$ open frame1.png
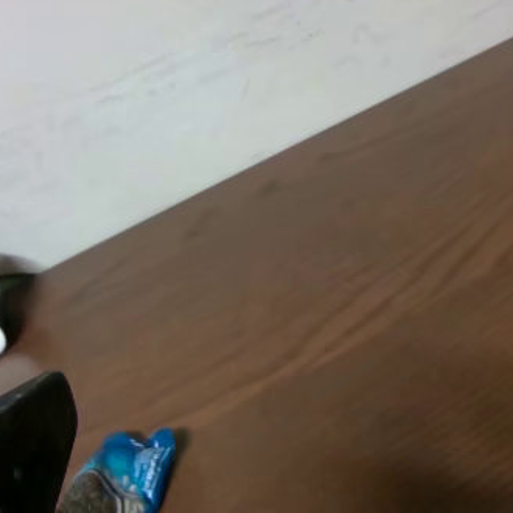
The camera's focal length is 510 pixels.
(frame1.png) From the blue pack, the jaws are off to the right as seen in the photo.
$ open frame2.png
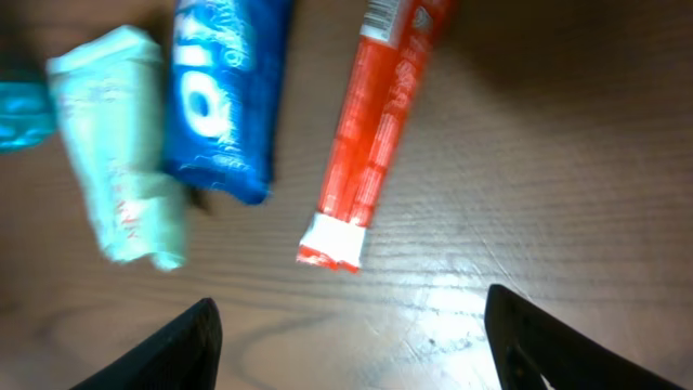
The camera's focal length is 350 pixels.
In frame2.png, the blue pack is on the left.
